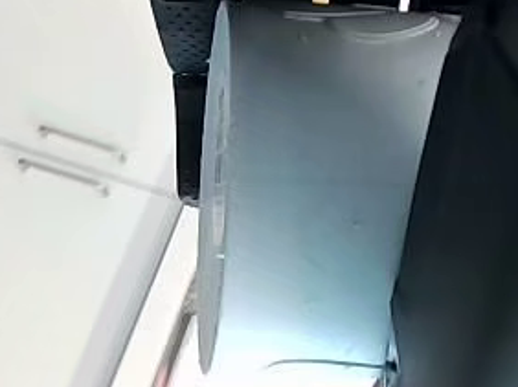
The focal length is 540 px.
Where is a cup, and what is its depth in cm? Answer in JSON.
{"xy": [307, 197], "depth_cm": 7.4}
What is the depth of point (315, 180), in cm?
7.4
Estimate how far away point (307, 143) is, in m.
0.07
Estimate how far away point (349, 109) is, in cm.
7.4
